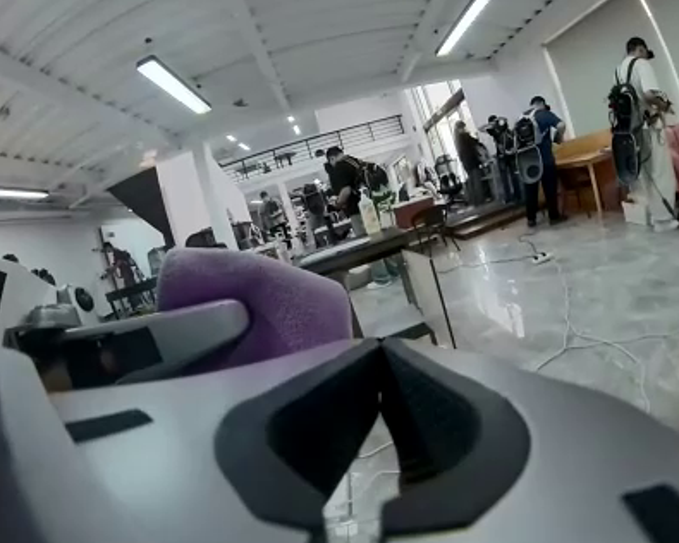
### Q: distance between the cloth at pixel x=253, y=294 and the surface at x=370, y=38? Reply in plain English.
Measured point to point, the cloth at pixel x=253, y=294 and the surface at x=370, y=38 are 3.57 meters apart.

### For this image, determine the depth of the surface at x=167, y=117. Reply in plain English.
The camera sees the surface at x=167, y=117 at a depth of 2.98 meters.

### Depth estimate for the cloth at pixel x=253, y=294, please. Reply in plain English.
The image puts the cloth at pixel x=253, y=294 at a depth of 0.17 meters.

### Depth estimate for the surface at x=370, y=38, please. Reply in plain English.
Looking through the camera, the surface at x=370, y=38 is about 2.35 meters away.

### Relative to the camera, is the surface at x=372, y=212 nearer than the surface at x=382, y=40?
Yes

